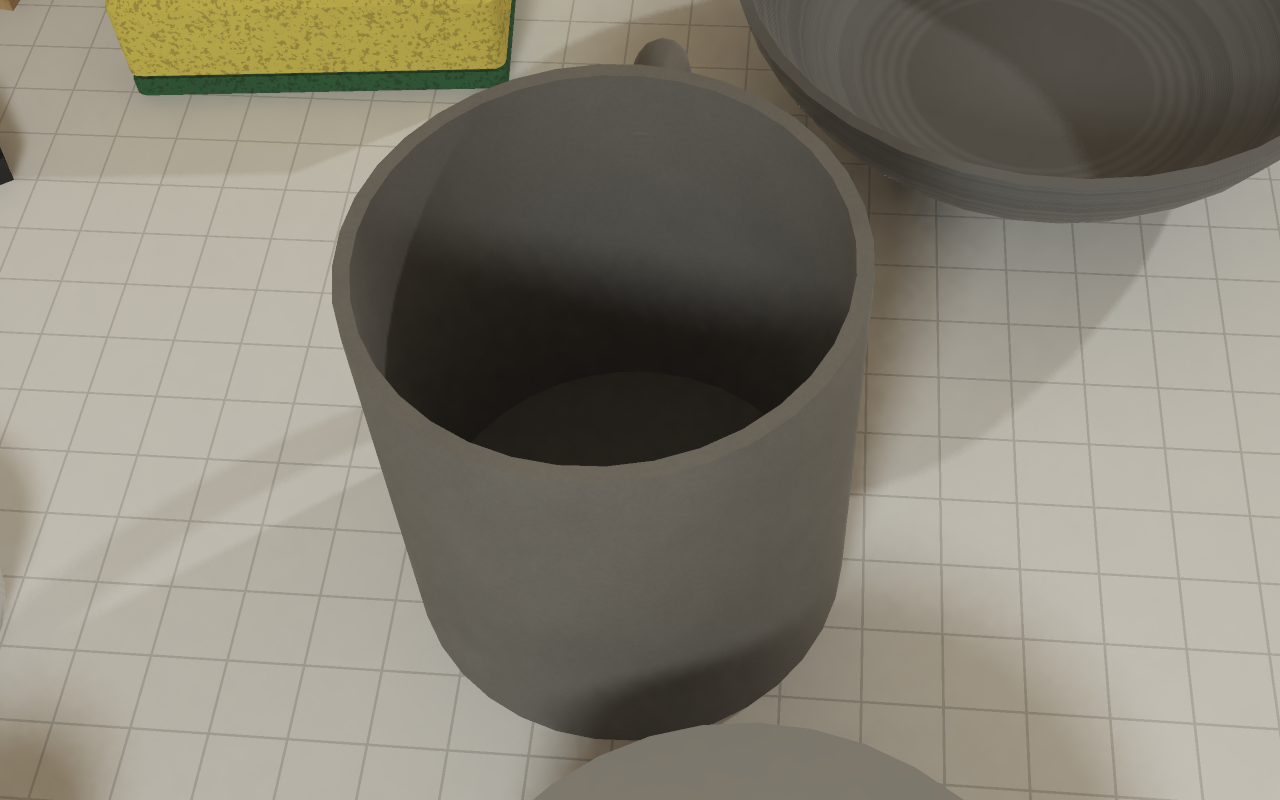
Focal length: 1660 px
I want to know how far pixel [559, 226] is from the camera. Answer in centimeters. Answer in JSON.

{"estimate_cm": 33.6}

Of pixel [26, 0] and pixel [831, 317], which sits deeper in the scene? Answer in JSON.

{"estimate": "pixel [26, 0]"}

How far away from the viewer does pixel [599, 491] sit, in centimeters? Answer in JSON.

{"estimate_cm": 25.5}

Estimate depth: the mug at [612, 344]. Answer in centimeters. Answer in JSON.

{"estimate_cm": 37.1}

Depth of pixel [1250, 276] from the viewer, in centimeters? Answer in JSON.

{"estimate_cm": 39.3}

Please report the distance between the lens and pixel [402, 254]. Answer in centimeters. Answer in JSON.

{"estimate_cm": 30.8}

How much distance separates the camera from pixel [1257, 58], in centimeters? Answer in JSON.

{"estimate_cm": 41.4}

